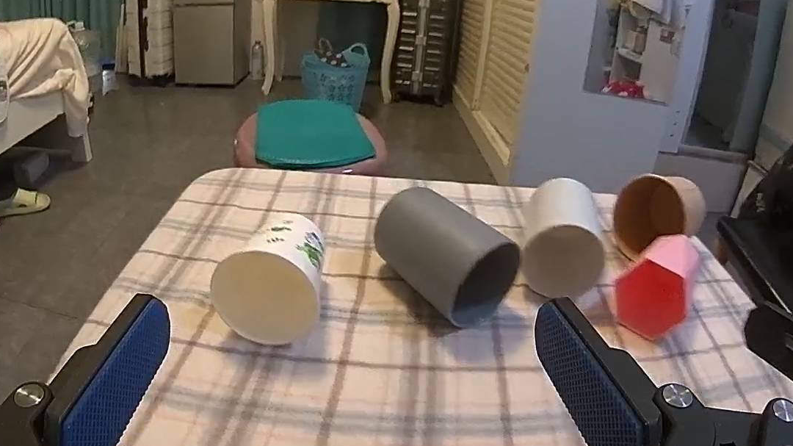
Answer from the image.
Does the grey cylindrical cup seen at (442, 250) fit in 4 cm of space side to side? No.
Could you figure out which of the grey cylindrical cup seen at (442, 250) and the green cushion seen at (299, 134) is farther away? The green cushion.
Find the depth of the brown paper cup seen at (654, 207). Roughly 40.2 cm.
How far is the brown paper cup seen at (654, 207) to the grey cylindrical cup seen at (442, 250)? Roughly 28.2 cm.
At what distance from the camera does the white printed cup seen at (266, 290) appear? Roughly 27.0 cm.
